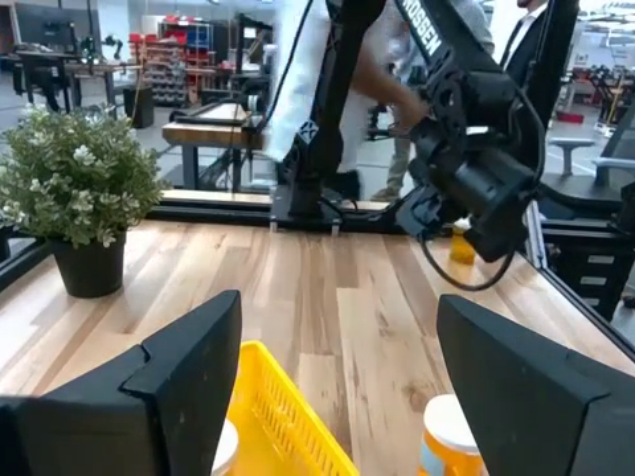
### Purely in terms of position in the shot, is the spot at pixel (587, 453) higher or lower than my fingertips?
The spot at pixel (587, 453) is lower in the shot.

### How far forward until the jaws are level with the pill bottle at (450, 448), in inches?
Estimated 4.3 in.

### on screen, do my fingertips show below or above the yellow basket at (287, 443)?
The fingertips appear above the yellow basket at (287, 443) in the photo.

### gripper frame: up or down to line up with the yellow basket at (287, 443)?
Go down.

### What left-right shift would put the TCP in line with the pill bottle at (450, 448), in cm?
Roughly 7.9 cm to the right.

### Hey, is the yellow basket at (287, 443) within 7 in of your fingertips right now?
No.

